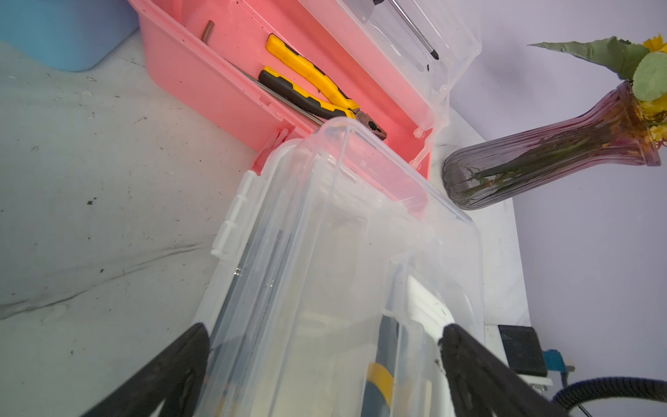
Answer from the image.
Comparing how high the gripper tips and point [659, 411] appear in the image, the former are higher.
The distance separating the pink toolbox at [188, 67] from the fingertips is 17.2cm.
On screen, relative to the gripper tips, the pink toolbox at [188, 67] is higher.
